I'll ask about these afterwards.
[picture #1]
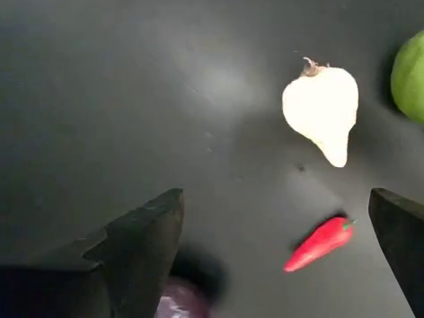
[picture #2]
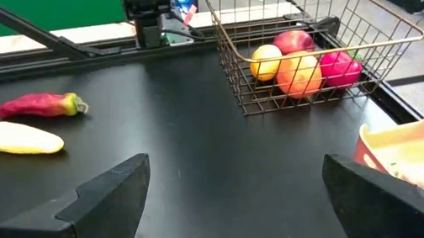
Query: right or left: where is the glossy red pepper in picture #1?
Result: right
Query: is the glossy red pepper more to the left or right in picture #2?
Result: left
